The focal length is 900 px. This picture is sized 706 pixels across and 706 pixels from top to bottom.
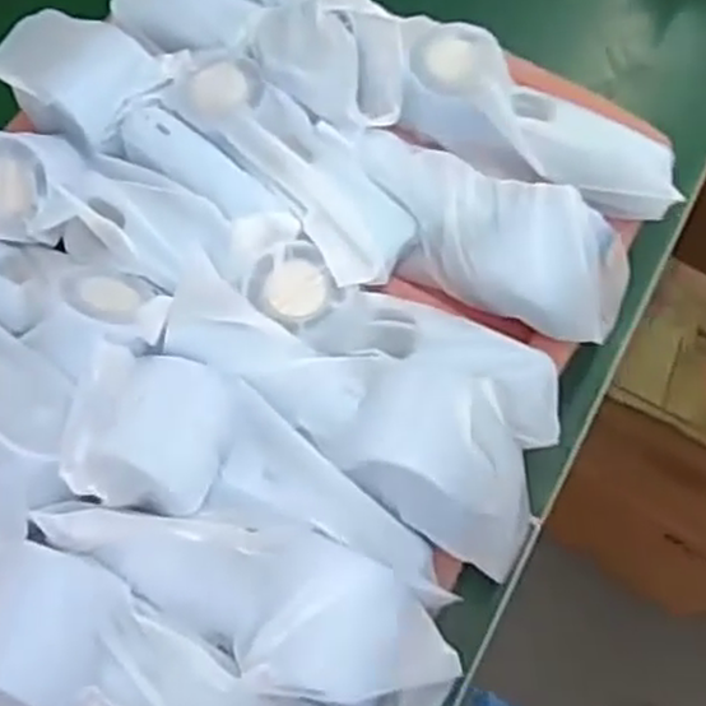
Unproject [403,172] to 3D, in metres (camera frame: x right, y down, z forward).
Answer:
(0.026, -0.097, 0.469)

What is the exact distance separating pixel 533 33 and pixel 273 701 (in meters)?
0.55

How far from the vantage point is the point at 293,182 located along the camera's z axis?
1.505 feet

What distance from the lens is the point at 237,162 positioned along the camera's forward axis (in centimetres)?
45.7

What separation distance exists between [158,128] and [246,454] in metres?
0.18

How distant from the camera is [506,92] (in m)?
0.49

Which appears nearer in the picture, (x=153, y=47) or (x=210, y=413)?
(x=210, y=413)

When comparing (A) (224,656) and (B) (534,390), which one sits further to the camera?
(B) (534,390)

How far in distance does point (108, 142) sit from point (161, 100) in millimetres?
36

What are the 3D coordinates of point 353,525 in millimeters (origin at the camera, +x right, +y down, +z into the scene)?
(0, 72, 398)

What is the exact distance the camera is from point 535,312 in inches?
17.74

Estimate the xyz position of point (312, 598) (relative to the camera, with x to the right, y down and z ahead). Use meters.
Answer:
(-0.017, 0.097, 0.375)

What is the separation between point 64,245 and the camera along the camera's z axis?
45.7 cm

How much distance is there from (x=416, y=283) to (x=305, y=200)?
0.245 ft

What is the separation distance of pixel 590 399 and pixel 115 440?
9.91 inches

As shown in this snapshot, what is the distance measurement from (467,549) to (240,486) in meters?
0.10

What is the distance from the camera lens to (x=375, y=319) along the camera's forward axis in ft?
1.45

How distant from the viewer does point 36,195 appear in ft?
1.44

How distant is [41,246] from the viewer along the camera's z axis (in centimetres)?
45.3

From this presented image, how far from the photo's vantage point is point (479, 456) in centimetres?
39.0

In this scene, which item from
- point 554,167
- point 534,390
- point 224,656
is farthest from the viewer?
point 554,167

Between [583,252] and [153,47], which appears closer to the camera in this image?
[583,252]

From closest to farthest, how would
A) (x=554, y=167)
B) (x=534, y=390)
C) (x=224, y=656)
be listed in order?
(x=224, y=656), (x=534, y=390), (x=554, y=167)
